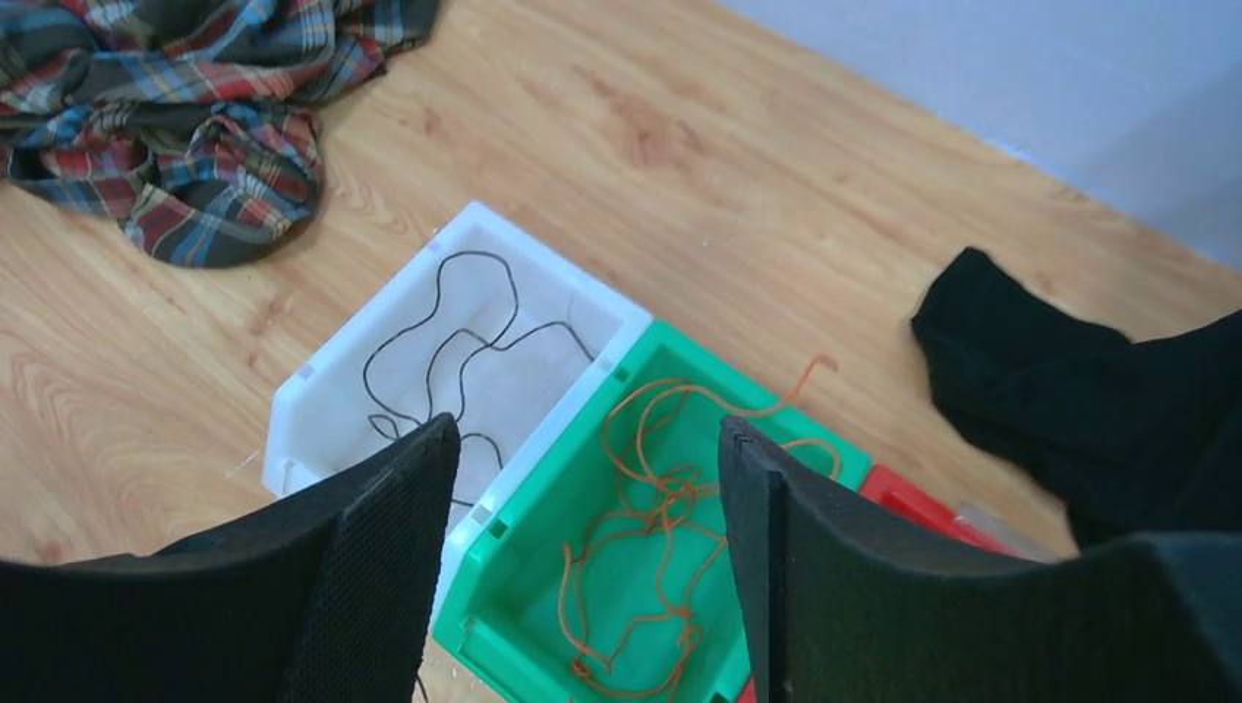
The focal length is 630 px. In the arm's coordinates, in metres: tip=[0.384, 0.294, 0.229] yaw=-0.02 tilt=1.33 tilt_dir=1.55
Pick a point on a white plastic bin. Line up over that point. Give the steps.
White plastic bin: pixel (532, 381)
Spot straight below the gripper: (597, 560)
Gap right in the picture ≈ -0.041 m
Gap up in the picture ≈ 0.101 m
Picture right, in the arm's axes = (cos(yaw), sin(yaw)) = (cos(-0.02), sin(-0.02)) = (1.000, -0.020)
Picture up, in the arm's axes = (-sin(yaw), cos(yaw)) = (0.020, 1.000)
Move = gap right × picture right + gap up × picture up = -0.041 × (1.000, -0.020) + 0.101 × (0.020, 1.000) = (-0.039, 0.102) m
New position = tip + move = (0.384, 0.294) + (-0.039, 0.102) = (0.345, 0.396) m
Length of the move = √((-0.039)² + 0.102²) = 0.109 m
Lined up to begin with (within 0.02 m)? 0.109 ≥ 0.02, so no
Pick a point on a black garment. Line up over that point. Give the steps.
Black garment: pixel (1106, 410)
Spot straight below the gripper: (597, 560)
Gap right in the picture ≈ 0.247 m
Gap up in the picture ≈ 0.060 m
Picture right, in the arm's axes = (cos(yaw), sin(yaw)) = (cos(-0.02), sin(-0.02)) = (1.000, -0.020)
Picture up, in the arm's axes = (-sin(yaw), cos(yaw)) = (0.020, 1.000)
Move = gap right × picture right + gap up × picture up = 0.247 × (1.000, -0.020) + 0.060 × (0.020, 1.000) = (0.248, 0.055) m
New position = tip + move = (0.384, 0.294) + (0.248, 0.055) = (0.632, 0.349) m
Length of the move = √(0.248² + 0.055²) = 0.254 m
Lined up to begin with (within 0.02 m)? 0.254 ≥ 0.02, so no
